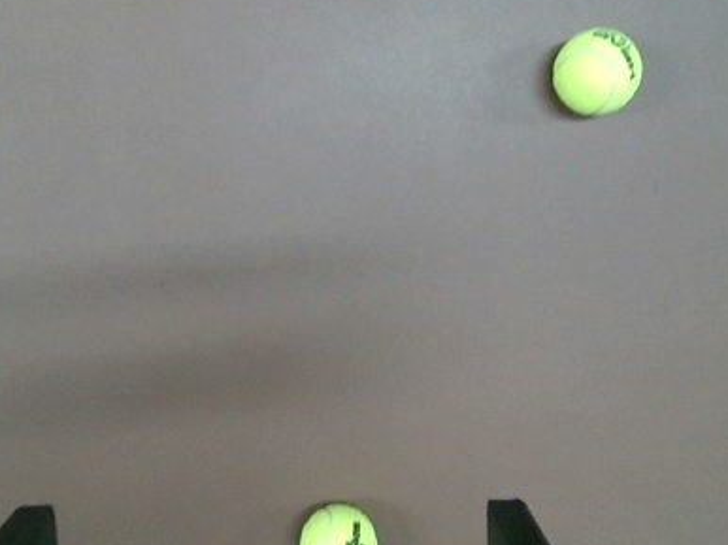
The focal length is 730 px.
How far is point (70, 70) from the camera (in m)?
0.619
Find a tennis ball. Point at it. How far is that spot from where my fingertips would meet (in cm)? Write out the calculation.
Where the fingertips would meet: pixel (273, 512), depth ≈ 16.4 cm
Tennis ball: pixel (600, 65), depth ≈ 55.2 cm
Ahead = object depth - fingertip depth = 55.2 - 16.4 = 38.8 cm
Right of the fingertips ≈ 22.3 cm
Down from the fingertips ≈ -19.7 cm
Distance = sqrt(ahead^2 + right^2 + down^2) = sqrt(38.8^2 + 22.3^2 + (-19.7)^2) = 48.9 cm
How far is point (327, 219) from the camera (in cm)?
63.4
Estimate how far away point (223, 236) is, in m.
0.638
